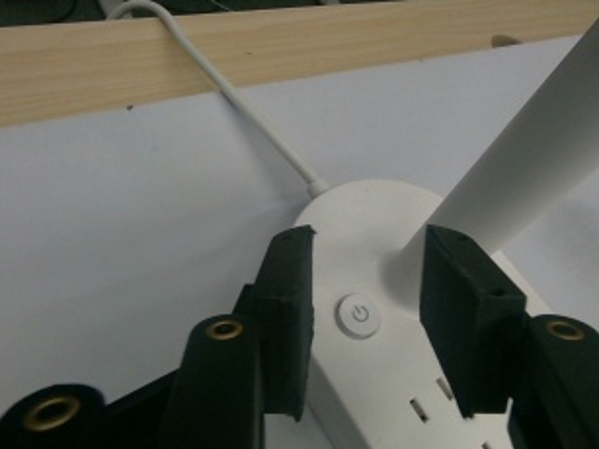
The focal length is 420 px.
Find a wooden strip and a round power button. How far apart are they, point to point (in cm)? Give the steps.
Wooden strip: pixel (2, 77), depth: about 21.9 cm
Round power button: pixel (356, 313), depth: about 14.5 cm
Offset across the image: about 21.0 cm
Depth offset = 21.9 - 14.5 = 7.4 cm
Total distance = sqrt(offset across the image^2 + depth offset^2) = sqrt(21.0^2 + 7.4^2) = 22.3 cm
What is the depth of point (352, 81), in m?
0.26
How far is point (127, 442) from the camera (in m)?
0.06
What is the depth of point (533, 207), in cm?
10.5
